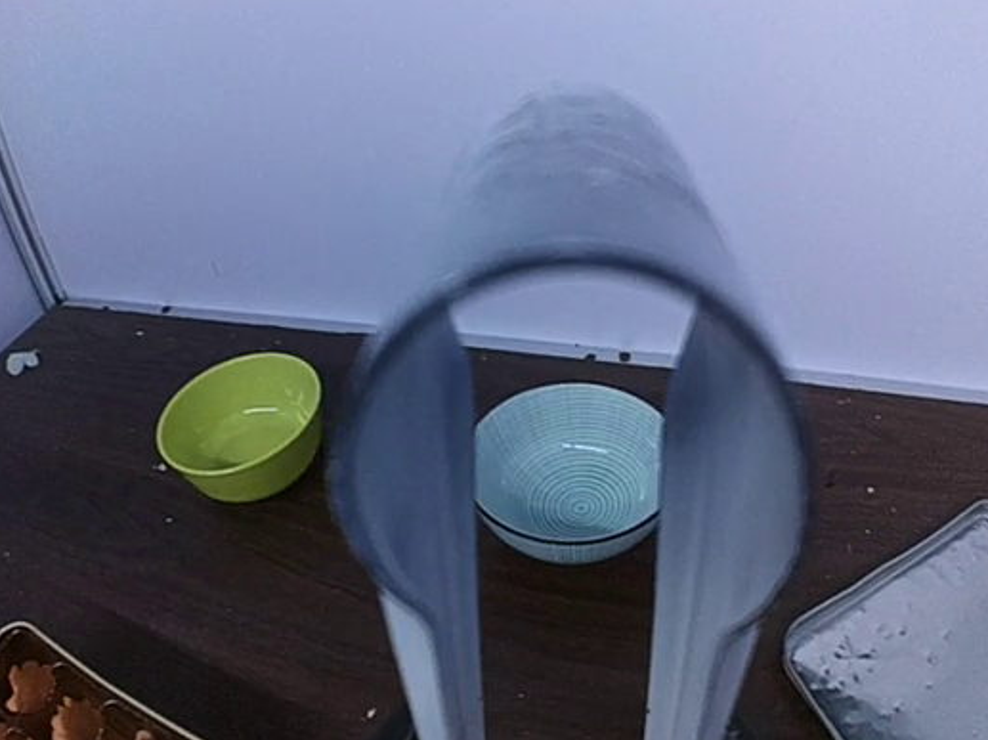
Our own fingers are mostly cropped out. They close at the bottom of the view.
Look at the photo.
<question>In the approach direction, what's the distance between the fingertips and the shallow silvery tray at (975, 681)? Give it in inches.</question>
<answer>4.3 inches</answer>
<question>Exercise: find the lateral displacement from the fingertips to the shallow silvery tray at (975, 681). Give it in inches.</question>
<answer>Right 8.3 inches</answer>
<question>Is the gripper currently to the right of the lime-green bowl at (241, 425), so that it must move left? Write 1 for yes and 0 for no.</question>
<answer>1</answer>
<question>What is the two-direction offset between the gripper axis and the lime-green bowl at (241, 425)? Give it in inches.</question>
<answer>Left 8.7 inches, down 4.5 inches</answer>
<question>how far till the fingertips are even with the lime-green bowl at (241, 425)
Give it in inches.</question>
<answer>11.9 inches</answer>
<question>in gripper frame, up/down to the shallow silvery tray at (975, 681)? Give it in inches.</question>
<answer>Down 6.3 inches</answer>
